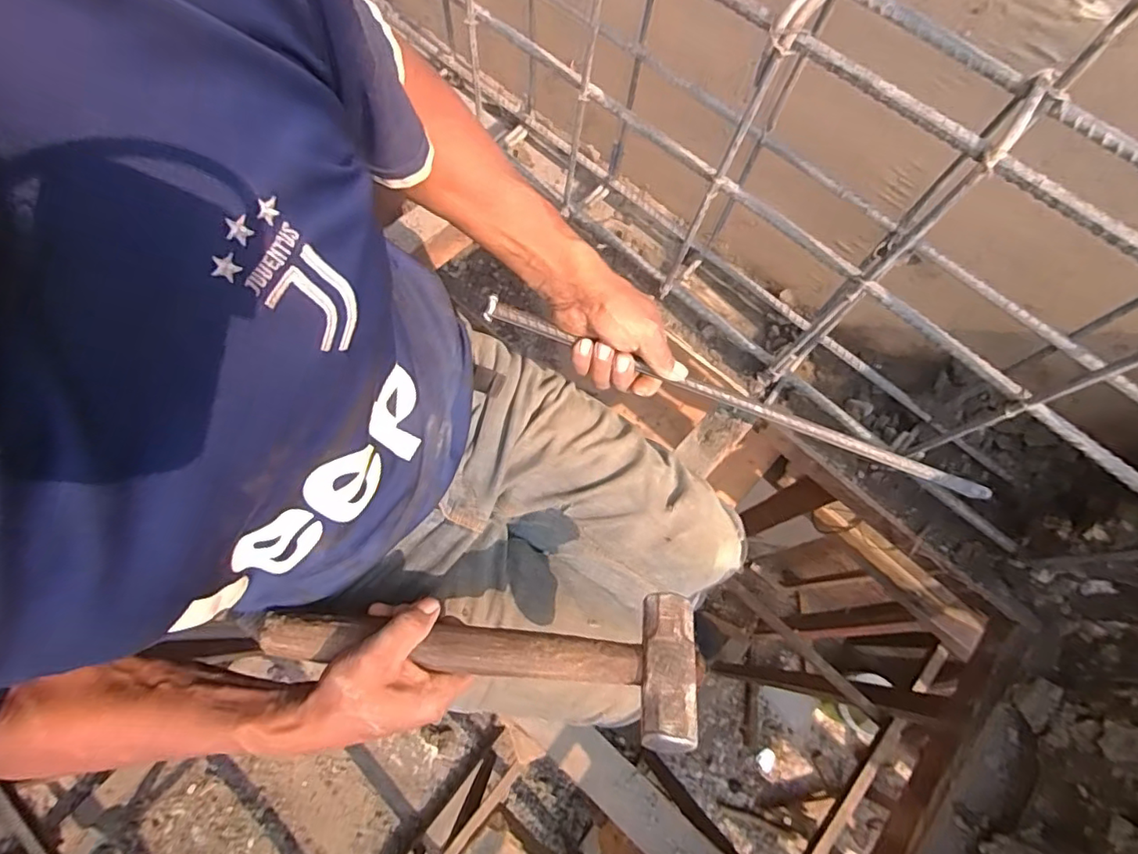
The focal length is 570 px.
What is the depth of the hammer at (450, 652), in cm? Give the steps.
Edge pixels: (259, 647), (695, 647)
Actual size across the line of sight ~ 31.0 cm
Size in pixels = 695 - 259 = 436 px
Depth = focal length * actual size / size in pixels = 570 * 31.0 / 436 = 40.5 cm
